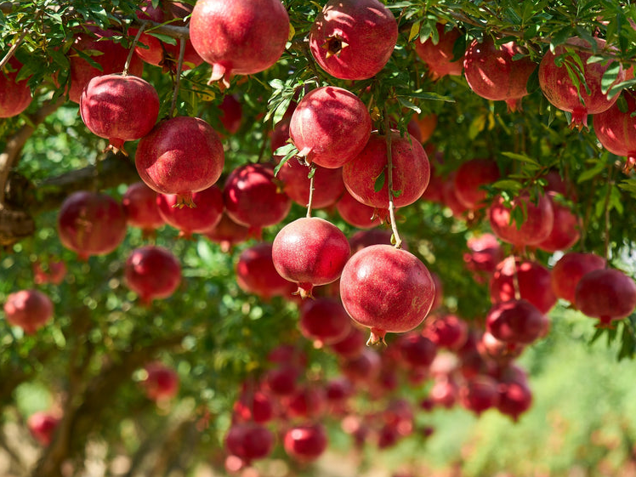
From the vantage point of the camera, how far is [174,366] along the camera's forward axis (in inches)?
254

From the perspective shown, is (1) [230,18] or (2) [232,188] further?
(2) [232,188]

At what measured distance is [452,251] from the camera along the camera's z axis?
3.68 m

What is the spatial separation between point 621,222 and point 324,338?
967mm

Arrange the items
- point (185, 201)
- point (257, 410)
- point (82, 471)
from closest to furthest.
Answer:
1. point (185, 201)
2. point (257, 410)
3. point (82, 471)

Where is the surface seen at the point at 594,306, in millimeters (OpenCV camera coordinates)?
(695, 171, 2125)

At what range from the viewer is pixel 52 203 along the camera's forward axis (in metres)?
2.82

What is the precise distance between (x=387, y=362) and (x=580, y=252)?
3.62m

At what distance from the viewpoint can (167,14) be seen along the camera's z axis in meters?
1.87

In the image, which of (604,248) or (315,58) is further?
(604,248)

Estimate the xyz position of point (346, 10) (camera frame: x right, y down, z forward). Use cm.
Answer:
(5, -38, 146)

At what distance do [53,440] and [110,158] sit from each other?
2.17 metres

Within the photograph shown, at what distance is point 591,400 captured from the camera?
53.1ft

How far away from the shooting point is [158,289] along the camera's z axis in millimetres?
2753

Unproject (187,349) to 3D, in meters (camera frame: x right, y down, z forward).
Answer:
(-0.73, 0.63, 4.86)

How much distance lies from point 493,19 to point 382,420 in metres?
7.17

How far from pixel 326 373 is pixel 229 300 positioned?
2.79 metres

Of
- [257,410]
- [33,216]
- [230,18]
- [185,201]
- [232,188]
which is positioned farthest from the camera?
[257,410]

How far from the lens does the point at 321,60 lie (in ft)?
4.86

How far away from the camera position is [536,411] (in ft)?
57.0

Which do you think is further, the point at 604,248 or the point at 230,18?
the point at 604,248

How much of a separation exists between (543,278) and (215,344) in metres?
2.24

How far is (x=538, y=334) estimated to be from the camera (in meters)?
2.46
